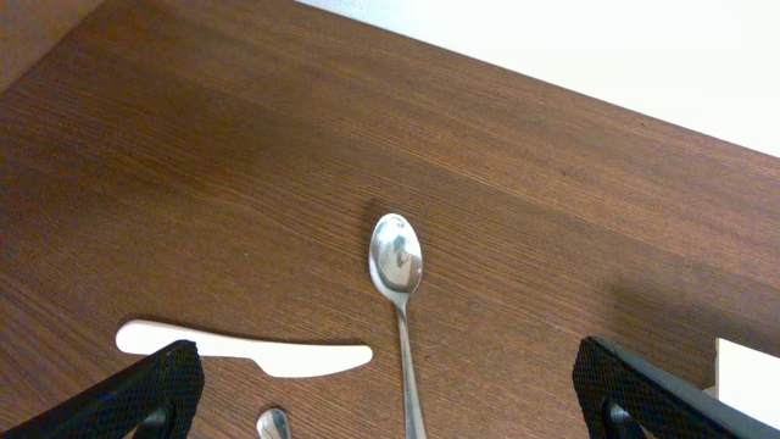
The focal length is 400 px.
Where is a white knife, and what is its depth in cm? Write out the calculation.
Location: (288, 360)
Opposite edges: (116, 337), (358, 365)
Span in pixels = sqrt((358 - 116)^2 + (365 - 337)^2) = 244 px
True span: about 17.1 cm
Depth = focal length * true span / span in pixels = 400 * 17.1 / 244 = 28.0 cm
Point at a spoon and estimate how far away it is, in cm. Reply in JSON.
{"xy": [394, 251], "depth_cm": 29.6}
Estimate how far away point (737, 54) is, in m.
0.33
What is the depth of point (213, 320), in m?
0.29
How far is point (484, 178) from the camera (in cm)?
35.3
